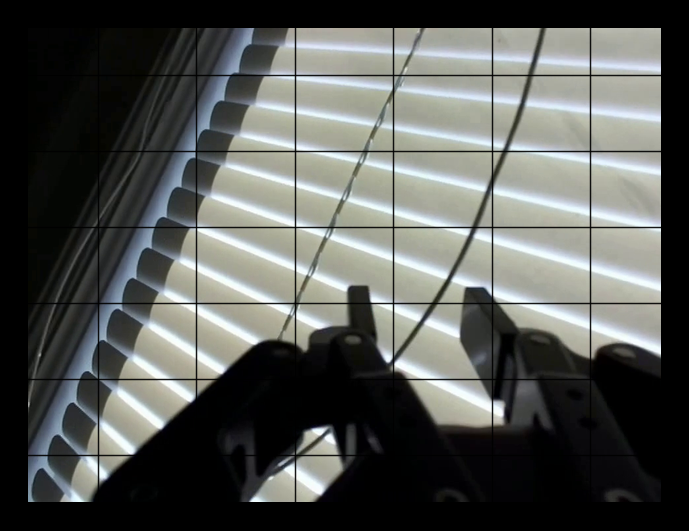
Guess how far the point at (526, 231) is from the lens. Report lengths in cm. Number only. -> 21.7
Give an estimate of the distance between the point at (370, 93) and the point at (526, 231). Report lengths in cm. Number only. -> 11.9
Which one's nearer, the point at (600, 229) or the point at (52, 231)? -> point at (600, 229)
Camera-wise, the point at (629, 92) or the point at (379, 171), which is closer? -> point at (629, 92)
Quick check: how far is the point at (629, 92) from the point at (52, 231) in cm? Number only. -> 35.1
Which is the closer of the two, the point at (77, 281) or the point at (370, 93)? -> point at (370, 93)
